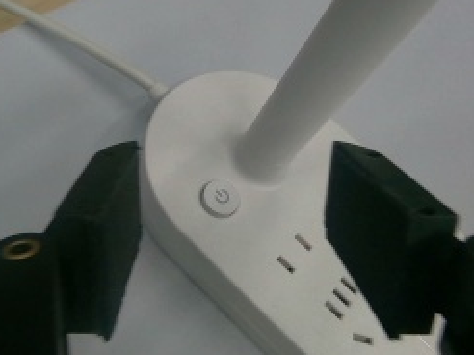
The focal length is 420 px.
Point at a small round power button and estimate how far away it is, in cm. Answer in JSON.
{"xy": [220, 195], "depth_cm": 16.8}
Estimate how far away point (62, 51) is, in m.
0.224
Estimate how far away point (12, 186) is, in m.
0.182
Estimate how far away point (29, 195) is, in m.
0.182
